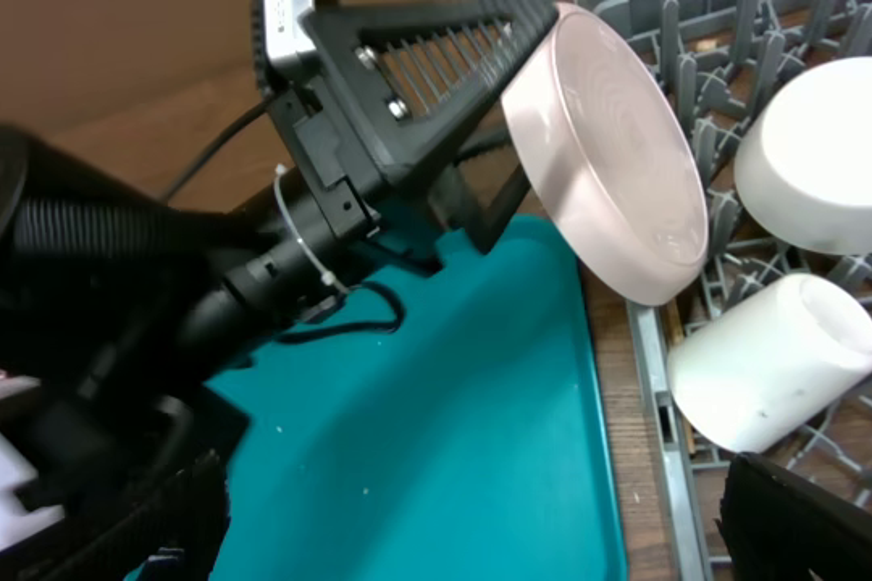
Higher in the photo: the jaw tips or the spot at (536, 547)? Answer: The jaw tips
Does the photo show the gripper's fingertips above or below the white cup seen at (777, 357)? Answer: Below
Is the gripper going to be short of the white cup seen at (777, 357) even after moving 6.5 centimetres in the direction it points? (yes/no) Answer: Yes
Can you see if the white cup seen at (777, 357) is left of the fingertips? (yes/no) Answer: No
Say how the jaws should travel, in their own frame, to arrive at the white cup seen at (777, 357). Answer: Right 14.4 centimetres, down 6.2 centimetres, forward 14.1 centimetres
